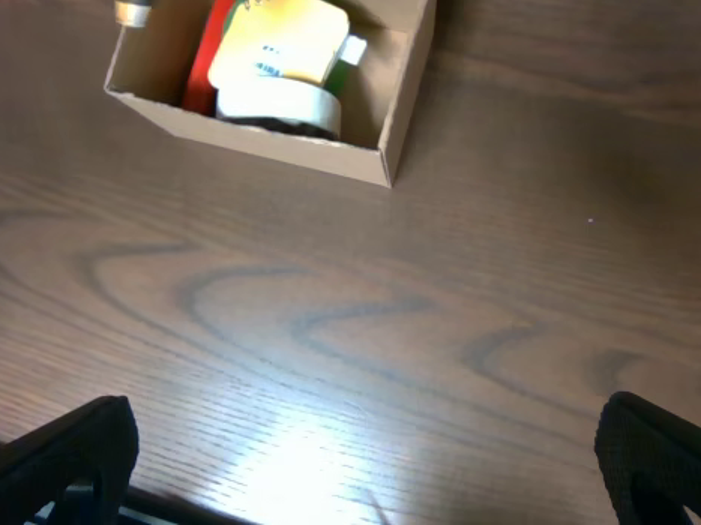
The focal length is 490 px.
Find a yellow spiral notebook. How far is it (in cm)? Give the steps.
Location: (288, 29)
Edges: (228, 27), (330, 68)
Size in the image = √((330 - 228)² + (68 - 27)²) = 110 px
True size ≈ 7.2 cm
Distance = focal length · true size / size in the image = 490 · 7.2 / 110 = 32.1 cm
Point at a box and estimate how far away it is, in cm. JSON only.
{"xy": [389, 9], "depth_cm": 37.9}
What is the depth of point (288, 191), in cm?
40.1
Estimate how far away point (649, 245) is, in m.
0.365
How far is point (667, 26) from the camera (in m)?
0.380
